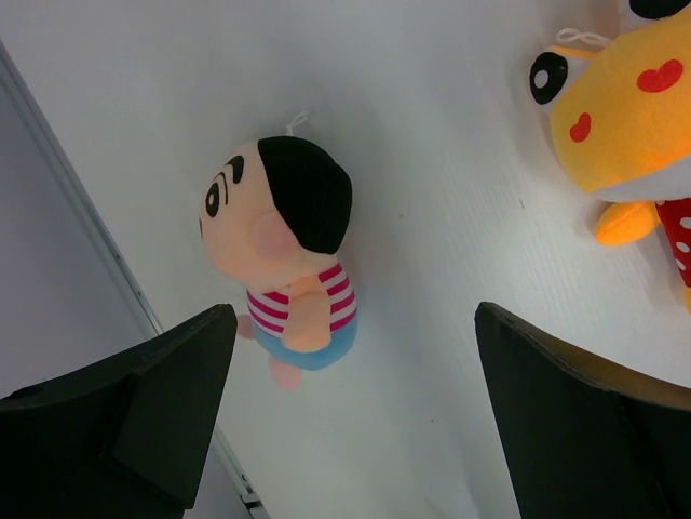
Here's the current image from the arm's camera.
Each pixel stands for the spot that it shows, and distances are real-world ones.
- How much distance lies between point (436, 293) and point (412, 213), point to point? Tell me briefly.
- 6.5 centimeters or so.
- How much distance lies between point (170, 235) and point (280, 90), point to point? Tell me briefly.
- 17.0 centimeters or so.
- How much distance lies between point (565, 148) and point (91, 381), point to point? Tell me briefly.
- 24.9 centimeters or so.
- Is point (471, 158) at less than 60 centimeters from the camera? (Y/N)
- Y
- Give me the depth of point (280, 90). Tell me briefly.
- Point (280, 90) sits about 32.2 centimeters away.
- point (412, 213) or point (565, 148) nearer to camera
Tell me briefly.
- It's point (565, 148).
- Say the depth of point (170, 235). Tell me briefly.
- Around 38.9 centimeters.
